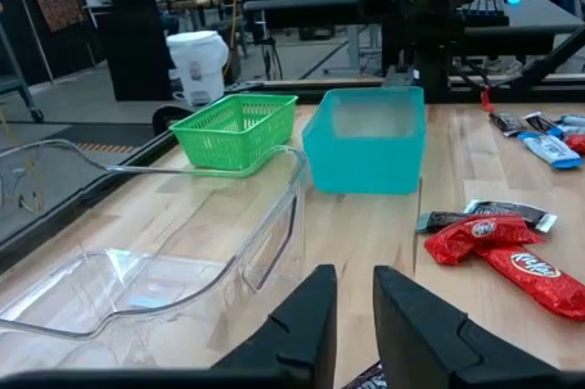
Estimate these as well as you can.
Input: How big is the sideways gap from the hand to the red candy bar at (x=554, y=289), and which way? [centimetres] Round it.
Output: Estimate: 15 cm right.
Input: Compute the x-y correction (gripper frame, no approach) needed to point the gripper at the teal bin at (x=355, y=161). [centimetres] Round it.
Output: The gripper should go 3 cm right and 4 cm down.
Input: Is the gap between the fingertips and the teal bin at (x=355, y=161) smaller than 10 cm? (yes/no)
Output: no
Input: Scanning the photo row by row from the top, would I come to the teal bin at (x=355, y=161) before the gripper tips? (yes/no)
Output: Yes.
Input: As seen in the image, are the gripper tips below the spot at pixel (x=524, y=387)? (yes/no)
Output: No.
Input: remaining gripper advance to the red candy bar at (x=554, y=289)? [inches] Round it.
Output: That'd be 6 in.
